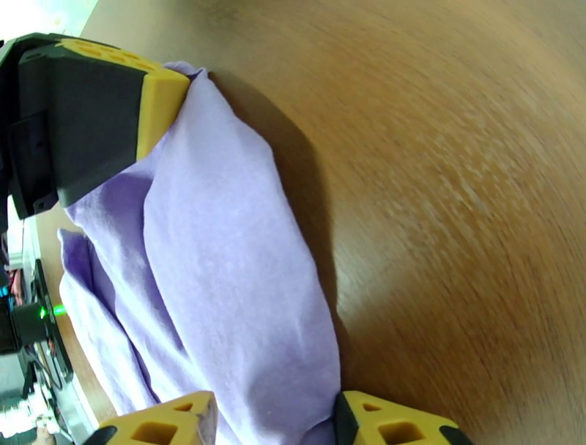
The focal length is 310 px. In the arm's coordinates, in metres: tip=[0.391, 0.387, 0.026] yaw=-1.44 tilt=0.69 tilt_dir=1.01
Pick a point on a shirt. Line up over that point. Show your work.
Shirt: at (234, 293)
Where the gripper would land: (296, 394)
Error right in the picture ≈ -0.023 m
Error up in the picture ≈ 0.032 m
Picture right, in the arm's axes = (cos(yaw), sin(yaw)) = (cos(-1.44), sin(-1.44)) = (0.130, -0.991)
Picture up, in the arm's axes = (-sin(yaw), cos(yaw)) = (0.991, 0.130)
Move = error right · picture right + error up · picture up = -0.023 · (0.130, -0.991) + 0.032 · (0.991, 0.130) = (0.029, 0.027) m
Goal = tip + move = (0.391, 0.387) + (0.029, 0.027) = (0.420, 0.414) m
Length of the move = √(0.029² + 0.027²) = 0.040 m
Lined up before the move (within 0.02 m)? 0.040 ≥ 0.02, so no
